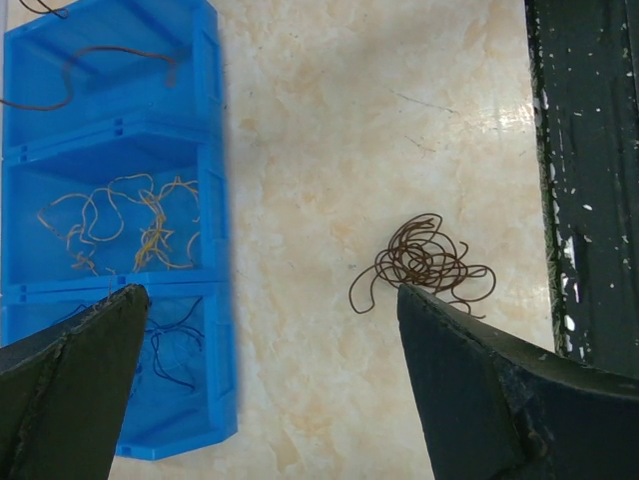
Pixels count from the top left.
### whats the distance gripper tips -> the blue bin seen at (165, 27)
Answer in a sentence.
The separation between the fingertips and the blue bin seen at (165, 27) measures 44 centimeters.

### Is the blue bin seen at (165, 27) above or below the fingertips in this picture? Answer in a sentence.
The blue bin seen at (165, 27) appears above the fingertips in the picture.

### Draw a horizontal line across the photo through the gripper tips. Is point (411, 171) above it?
Yes.

